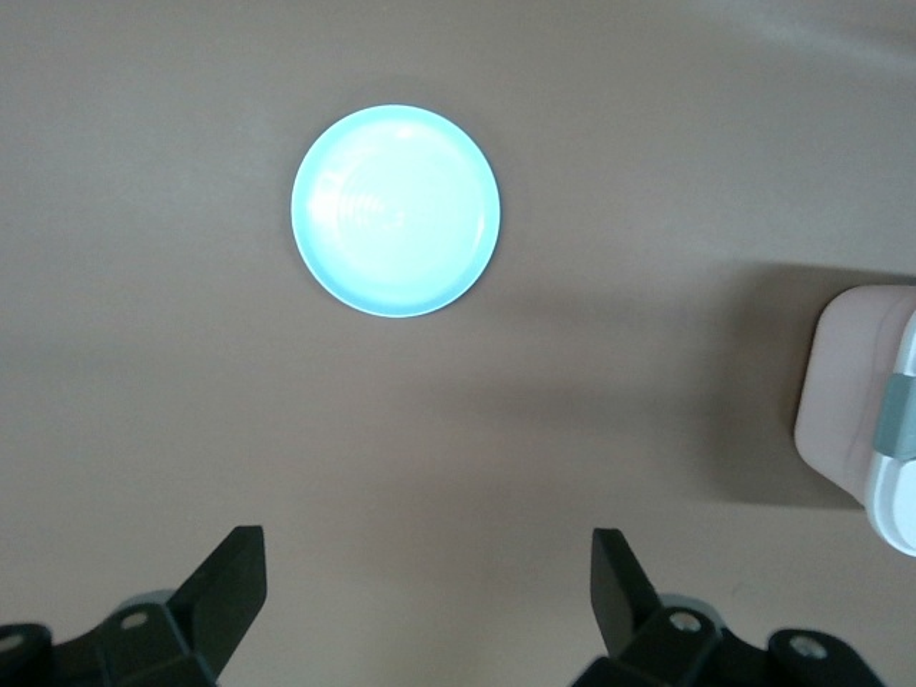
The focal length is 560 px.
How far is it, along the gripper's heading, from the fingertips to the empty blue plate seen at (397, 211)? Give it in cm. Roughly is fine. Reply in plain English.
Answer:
36 centimetres from the fingertips.
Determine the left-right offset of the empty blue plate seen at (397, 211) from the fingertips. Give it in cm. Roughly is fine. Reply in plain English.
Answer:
Close to 5 centimetres left.
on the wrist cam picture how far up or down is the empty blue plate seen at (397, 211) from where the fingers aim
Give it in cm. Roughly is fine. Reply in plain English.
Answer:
Offset is 16 centimetres up.
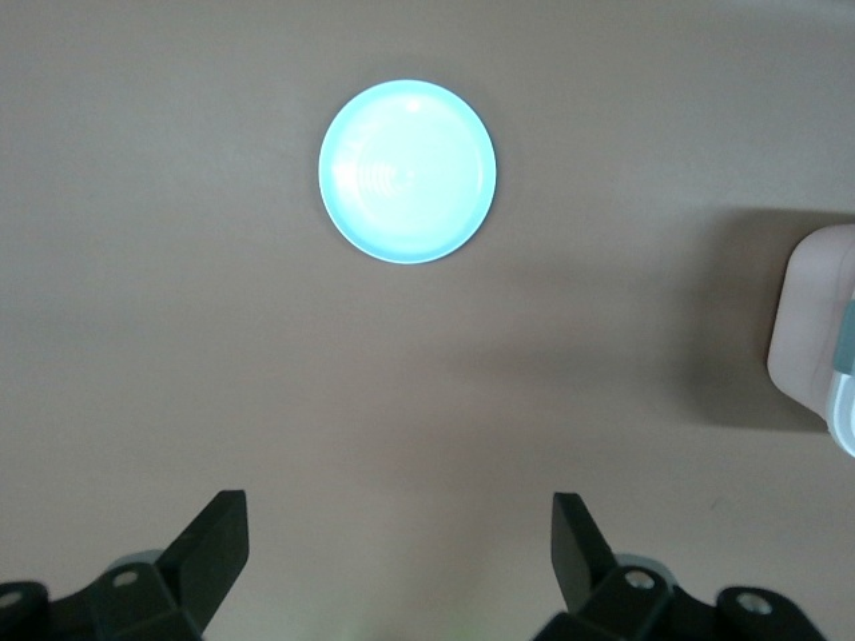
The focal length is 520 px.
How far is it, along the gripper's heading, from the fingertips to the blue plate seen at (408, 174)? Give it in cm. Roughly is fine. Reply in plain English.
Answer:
40 centimetres from the fingertips.
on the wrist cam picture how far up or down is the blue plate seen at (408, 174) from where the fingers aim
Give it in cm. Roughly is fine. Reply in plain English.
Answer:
Offset is 19 centimetres up.
